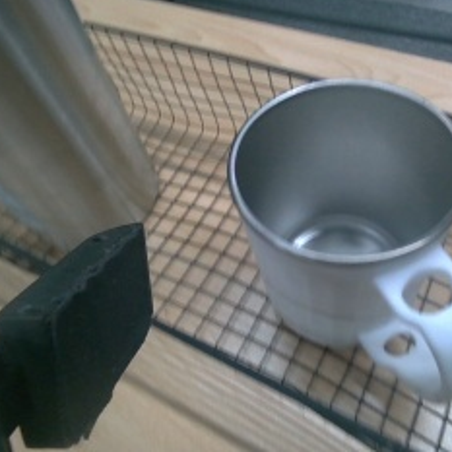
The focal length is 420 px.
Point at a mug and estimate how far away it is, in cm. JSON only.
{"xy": [346, 210], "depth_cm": 24.3}
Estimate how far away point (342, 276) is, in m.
0.136
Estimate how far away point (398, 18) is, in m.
1.435
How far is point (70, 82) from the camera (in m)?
0.192
